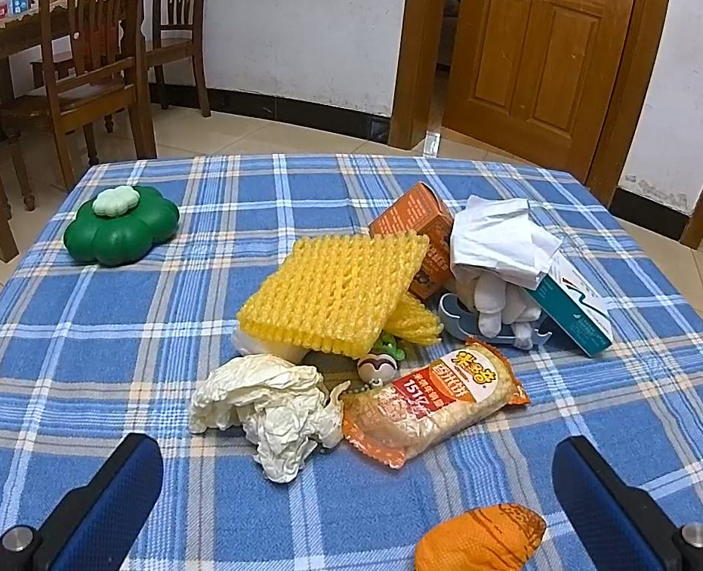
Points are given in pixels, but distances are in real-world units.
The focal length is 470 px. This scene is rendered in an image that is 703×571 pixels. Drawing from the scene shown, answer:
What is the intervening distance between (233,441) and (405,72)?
1845mm

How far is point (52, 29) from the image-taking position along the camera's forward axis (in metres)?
0.952

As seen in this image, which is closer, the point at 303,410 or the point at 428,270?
the point at 303,410

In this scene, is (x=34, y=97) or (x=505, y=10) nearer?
(x=34, y=97)

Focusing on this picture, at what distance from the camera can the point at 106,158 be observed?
1.785 meters

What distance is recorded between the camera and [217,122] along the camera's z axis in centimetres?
212.8

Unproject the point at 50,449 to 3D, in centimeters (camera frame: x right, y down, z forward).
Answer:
(-15.9, 8.4, 19.6)

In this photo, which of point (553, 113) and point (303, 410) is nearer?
point (303, 410)

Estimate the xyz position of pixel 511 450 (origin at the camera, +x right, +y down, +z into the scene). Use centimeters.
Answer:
(8.2, 8.4, 21.8)

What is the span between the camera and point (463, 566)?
15.1cm

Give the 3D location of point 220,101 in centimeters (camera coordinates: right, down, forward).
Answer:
(-67.6, -95.4, 221.0)

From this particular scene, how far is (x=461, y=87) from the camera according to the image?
2055 millimetres

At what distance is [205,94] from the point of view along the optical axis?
6.954 ft

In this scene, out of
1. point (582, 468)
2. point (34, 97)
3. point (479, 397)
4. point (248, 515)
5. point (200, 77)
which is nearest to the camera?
point (582, 468)

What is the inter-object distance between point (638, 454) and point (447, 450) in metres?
0.115

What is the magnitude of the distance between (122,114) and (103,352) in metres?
2.481

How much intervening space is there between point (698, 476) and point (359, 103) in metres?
1.983

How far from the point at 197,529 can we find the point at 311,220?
263 mm

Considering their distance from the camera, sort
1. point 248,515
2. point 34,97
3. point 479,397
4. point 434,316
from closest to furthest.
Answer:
point 248,515
point 479,397
point 434,316
point 34,97

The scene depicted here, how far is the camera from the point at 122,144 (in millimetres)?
1908

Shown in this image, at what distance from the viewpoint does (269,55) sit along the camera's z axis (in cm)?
196.7

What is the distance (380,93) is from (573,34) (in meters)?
0.880

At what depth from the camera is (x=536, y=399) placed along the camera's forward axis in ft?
0.805
